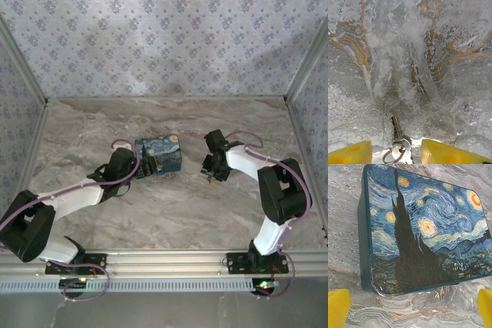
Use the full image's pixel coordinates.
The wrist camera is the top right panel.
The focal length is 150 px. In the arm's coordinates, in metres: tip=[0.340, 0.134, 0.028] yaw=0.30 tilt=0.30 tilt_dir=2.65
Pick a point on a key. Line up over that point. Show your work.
Key: at (400, 145)
Where the gripper would land: (400, 137)
Error right in the picture: about 0.001 m
Error up in the picture: about -0.007 m
Picture right, in the arm's axes = (cos(yaw), sin(yaw)) = (cos(0.30), sin(0.30)) = (0.955, 0.296)
Picture up, in the arm's axes = (-sin(yaw), cos(yaw)) = (-0.296, 0.955)
Move = error right * picture right + error up * picture up = 0.001 * (0.955, 0.296) + (-0.007) * (-0.296, 0.955) = (0.003, -0.006) m
Target = tip + move = (0.340, 0.134) + (0.003, -0.006) = (0.343, 0.128) m
Length of the move = sqrt(0.003^2 + (-0.006)^2) = 0.007 m
Lined up to begin with (within 0.02 m)? 0.007 < 0.02, so yes
